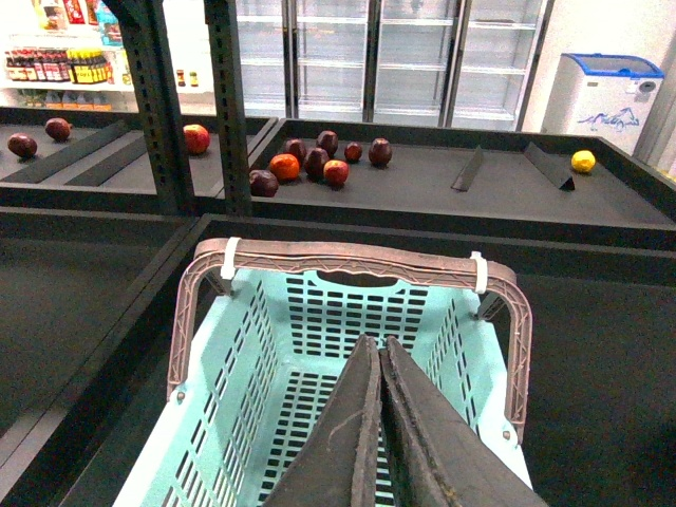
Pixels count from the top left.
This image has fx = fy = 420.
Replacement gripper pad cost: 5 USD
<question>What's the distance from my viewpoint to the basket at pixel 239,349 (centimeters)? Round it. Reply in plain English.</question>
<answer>Maybe 47 cm.</answer>
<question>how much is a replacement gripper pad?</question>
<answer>5 USD</answer>
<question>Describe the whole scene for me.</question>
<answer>A pale green basket with a brown handle sits on a dark surface, with the dark gripper reaching over it from the bottom of the frame. Behind it are dark trays or bins holding round red, dark red and yellow items that look like fruit. Further back there are white shelves, rows of small bottles on the left and a white box with a blue top on the right.</answer>
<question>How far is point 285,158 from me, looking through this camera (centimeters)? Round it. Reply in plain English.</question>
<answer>Roughly 125 cm from the viewpoint.</answer>
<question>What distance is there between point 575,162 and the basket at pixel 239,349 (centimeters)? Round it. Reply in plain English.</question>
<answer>I get 138 cm.</answer>
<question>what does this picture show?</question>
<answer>A gripper over a light green basket, in front of dark display bins with round fruit-like items in what looks like a store.</answer>
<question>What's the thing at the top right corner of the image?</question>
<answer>A white box with a blue-edged top</answer>
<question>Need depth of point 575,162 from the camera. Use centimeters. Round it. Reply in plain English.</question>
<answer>I'd say 141 cm.</answer>
